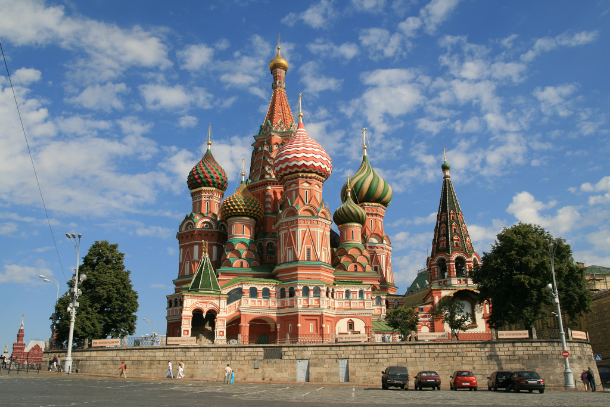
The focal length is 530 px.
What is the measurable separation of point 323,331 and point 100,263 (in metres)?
16.7

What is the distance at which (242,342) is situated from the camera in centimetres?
3391

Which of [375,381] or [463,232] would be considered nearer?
[375,381]

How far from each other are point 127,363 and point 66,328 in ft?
23.7

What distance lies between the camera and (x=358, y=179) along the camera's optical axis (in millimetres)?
54344

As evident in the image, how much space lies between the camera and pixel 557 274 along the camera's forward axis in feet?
103

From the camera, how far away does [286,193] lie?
44.2m

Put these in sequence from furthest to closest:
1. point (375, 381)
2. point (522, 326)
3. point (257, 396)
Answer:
point (522, 326), point (375, 381), point (257, 396)

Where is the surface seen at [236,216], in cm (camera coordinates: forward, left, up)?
(4594, 598, -114)

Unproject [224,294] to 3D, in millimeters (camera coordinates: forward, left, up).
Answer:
(37938, 5792, -6498)

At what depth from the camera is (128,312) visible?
37.2 metres

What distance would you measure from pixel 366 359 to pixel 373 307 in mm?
15266

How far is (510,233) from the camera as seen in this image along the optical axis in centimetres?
3284

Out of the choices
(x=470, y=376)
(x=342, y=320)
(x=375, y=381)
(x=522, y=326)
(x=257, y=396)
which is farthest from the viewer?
(x=522, y=326)

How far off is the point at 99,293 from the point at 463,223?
29.1m

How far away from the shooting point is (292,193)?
43.6 m

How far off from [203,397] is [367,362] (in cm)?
1376

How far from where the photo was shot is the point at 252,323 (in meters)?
41.0

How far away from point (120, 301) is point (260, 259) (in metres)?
13.8

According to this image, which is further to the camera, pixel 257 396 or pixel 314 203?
pixel 314 203

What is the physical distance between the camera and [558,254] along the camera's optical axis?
32.2 metres

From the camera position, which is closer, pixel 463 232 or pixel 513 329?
pixel 463 232

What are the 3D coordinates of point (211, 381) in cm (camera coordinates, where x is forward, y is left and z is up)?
(2814, 496, -948)
